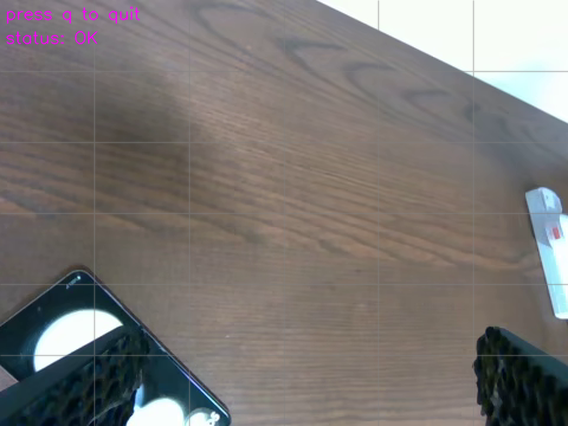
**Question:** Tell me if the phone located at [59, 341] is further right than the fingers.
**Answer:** no

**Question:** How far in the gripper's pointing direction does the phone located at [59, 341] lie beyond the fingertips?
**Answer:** 4.7 in

